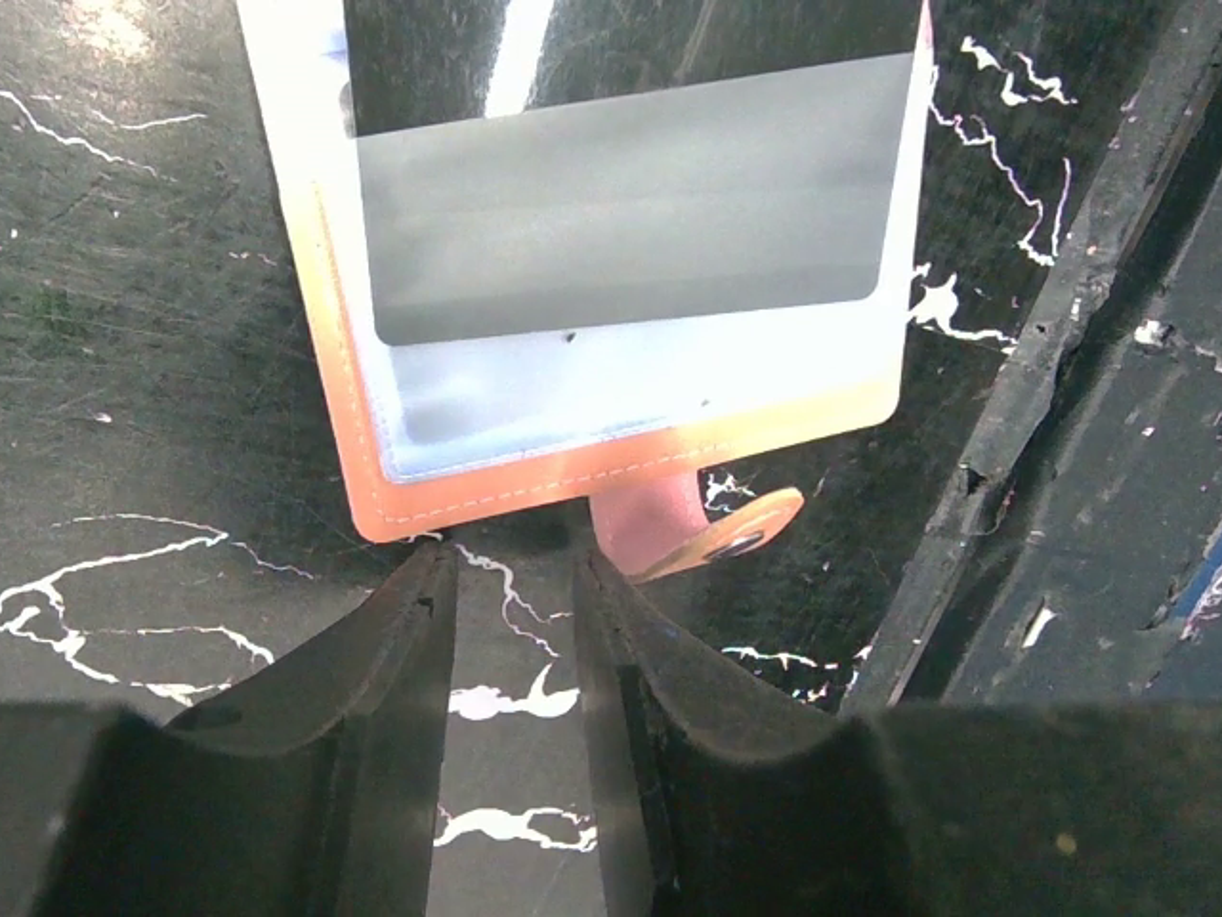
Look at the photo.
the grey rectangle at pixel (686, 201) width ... 0.034m
